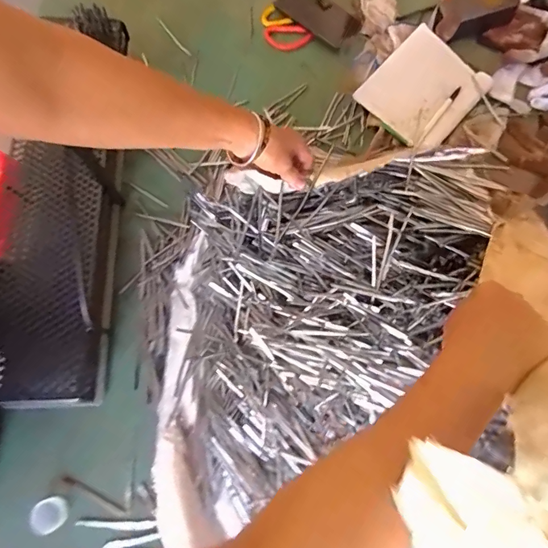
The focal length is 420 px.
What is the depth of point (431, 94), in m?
0.72
